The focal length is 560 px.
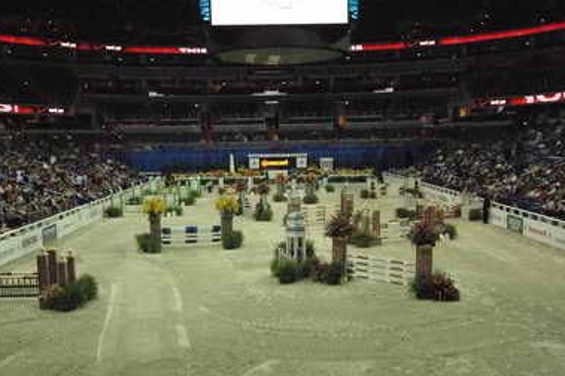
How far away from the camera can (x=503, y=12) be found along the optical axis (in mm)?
66491

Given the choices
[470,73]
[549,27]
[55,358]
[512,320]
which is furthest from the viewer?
[470,73]

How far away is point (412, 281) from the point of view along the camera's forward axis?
58.2 feet

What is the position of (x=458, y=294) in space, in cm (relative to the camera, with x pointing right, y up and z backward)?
(522, -317, -1647)

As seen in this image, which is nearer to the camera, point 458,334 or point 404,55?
point 458,334

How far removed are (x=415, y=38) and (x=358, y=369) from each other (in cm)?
6459

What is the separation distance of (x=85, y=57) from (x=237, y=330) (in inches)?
2380

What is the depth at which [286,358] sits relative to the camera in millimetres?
11916

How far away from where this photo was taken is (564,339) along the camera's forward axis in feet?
42.8

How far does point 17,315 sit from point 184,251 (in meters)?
10.0

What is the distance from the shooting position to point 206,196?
5229 cm

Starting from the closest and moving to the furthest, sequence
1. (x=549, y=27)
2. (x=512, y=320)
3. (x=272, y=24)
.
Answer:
(x=512, y=320) → (x=272, y=24) → (x=549, y=27)

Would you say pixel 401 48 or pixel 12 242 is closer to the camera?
pixel 12 242

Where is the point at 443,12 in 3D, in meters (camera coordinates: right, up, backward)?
(20.50, 22.20, -72.85)

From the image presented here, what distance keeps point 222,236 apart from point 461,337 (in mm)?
14583

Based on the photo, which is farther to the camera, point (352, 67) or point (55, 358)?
point (352, 67)

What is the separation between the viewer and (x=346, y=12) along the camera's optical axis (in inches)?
839

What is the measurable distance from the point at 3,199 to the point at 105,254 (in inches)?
421

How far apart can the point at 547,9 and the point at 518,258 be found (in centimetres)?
4630

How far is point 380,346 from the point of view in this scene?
41.3ft

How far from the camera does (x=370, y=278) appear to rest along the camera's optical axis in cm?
1913

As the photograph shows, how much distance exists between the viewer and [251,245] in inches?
1032

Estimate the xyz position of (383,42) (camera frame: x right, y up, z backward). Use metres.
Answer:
(12.87, 18.36, -72.47)
